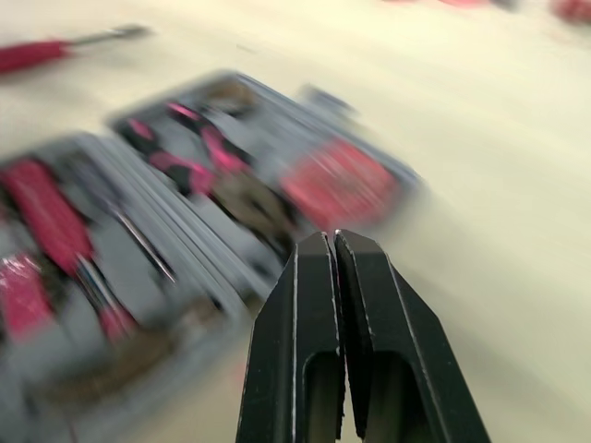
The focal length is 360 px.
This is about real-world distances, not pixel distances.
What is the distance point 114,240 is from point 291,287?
0.487ft

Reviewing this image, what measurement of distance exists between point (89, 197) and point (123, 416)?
136 mm

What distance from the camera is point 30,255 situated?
0.179 metres

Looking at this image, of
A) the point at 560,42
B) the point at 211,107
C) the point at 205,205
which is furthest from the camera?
the point at 560,42

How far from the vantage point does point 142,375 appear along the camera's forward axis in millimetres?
135

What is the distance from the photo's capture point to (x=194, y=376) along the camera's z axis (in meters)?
0.139

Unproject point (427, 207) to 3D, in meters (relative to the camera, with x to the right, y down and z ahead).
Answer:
(0.076, -0.007, 0.207)

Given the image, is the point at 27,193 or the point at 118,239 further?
the point at 27,193

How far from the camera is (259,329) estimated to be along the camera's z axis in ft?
0.210

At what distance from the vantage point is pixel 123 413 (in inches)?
4.94

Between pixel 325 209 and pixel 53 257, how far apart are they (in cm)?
14.0

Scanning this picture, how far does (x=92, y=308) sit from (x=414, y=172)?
18.2cm

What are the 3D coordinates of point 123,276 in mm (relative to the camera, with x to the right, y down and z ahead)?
(-81, 27, 170)

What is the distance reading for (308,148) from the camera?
0.239 meters

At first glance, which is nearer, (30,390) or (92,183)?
(30,390)

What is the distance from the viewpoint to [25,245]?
0.183 m

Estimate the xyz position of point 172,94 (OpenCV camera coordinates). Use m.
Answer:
(-0.105, -0.107, 0.306)

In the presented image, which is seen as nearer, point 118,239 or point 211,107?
point 118,239

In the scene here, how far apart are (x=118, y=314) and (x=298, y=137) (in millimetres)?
156

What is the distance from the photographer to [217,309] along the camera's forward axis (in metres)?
0.154

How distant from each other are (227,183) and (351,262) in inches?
5.80

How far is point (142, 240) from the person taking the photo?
18.4 cm

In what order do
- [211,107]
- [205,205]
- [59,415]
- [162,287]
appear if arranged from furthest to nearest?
[211,107]
[205,205]
[162,287]
[59,415]
